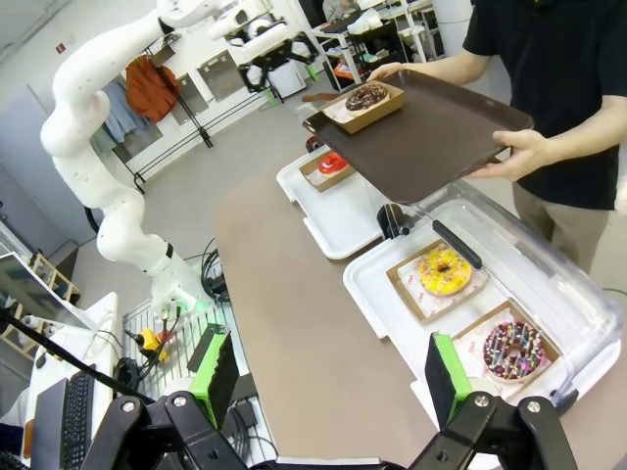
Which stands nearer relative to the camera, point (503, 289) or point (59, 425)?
point (503, 289)

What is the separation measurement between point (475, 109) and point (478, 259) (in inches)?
11.96

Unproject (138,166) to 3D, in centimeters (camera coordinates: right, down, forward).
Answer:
(-213.8, -92.7, 389.6)

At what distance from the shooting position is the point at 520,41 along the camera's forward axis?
0.501m

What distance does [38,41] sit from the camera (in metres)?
2.468

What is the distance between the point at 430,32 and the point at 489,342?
3.507m

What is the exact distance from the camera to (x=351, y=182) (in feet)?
2.962

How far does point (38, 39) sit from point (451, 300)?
4.308 meters

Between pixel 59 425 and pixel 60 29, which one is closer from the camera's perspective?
pixel 59 425

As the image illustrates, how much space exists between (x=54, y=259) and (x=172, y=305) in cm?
405.2

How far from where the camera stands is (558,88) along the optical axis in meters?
0.483

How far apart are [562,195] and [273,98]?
394.9cm

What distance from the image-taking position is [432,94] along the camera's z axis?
0.633 metres

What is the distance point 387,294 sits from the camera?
0.636 meters

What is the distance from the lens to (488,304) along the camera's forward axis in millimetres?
536

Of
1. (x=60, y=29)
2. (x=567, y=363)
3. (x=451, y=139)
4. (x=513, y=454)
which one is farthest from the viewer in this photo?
(x=60, y=29)

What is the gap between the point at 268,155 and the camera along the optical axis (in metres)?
3.071

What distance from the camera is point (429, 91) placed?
25.25 inches

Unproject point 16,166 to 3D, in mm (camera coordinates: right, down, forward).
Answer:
(-3348, -856, 2907)

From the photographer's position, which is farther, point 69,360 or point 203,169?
point 203,169

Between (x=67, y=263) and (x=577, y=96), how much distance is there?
183.92 inches

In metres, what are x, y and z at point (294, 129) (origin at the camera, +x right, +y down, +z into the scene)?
(-0.190, -1.067, 3.227)

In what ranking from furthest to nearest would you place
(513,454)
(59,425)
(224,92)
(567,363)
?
1. (224,92)
2. (59,425)
3. (567,363)
4. (513,454)
